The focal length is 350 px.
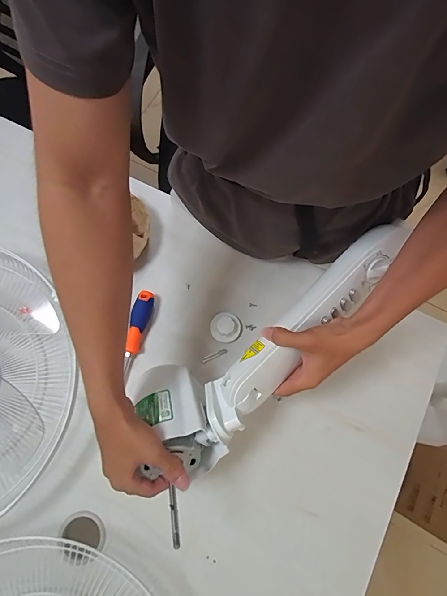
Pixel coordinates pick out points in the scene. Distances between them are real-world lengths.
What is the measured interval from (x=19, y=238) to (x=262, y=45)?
149.6 cm

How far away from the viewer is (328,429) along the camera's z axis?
56.2cm

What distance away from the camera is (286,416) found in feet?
1.869

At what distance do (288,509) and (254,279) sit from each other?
1.213ft

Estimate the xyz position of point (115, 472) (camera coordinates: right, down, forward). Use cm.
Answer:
(-12.1, 19.6, 39.9)

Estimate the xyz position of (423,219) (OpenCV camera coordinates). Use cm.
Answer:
(23.4, -9.1, 41.4)

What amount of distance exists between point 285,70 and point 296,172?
0.110 m

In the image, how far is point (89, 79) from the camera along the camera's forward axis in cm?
25.7

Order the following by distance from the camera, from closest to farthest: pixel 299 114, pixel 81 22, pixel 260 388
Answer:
pixel 81 22, pixel 299 114, pixel 260 388

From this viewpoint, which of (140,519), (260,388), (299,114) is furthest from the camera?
(140,519)

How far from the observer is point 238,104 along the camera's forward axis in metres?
0.294

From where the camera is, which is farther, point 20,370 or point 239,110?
point 20,370

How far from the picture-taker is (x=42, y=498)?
0.534 metres

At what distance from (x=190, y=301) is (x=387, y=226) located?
0.334 metres

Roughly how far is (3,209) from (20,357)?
1045mm

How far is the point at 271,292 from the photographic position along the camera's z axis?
0.634 m

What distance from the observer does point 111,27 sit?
0.783 ft

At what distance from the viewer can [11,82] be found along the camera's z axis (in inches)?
42.31

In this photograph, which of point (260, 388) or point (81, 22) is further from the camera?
point (260, 388)

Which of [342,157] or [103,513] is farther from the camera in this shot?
[103,513]

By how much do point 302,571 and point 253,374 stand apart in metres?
0.305

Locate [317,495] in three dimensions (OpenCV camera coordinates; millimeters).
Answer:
(141, 297, 532)

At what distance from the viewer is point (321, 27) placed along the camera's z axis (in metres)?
0.222
